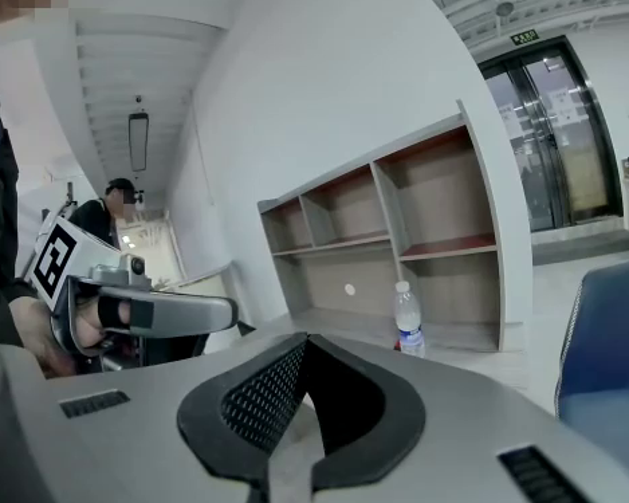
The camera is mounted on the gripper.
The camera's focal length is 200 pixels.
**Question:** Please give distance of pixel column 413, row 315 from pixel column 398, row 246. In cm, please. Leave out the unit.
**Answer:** 18.7

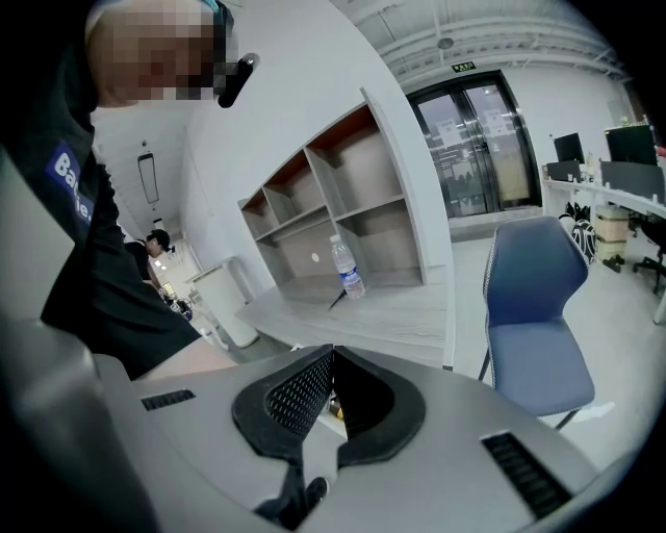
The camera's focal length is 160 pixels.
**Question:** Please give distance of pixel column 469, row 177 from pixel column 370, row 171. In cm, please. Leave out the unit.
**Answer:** 298.5

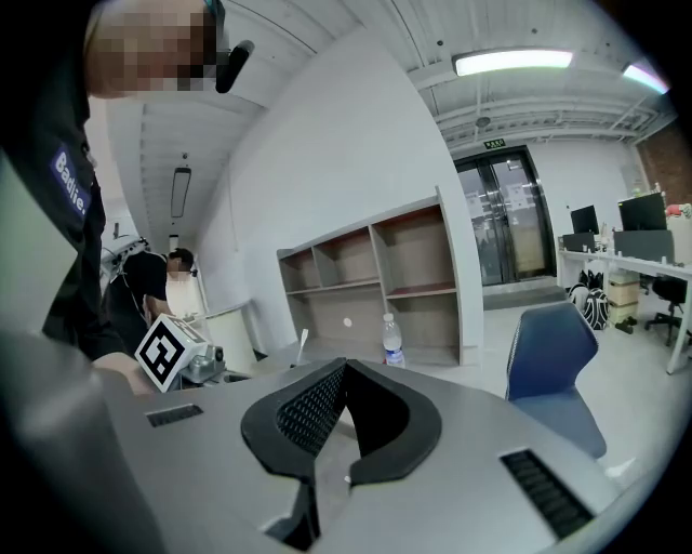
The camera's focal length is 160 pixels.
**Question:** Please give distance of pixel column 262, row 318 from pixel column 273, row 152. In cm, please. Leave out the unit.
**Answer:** 146.4

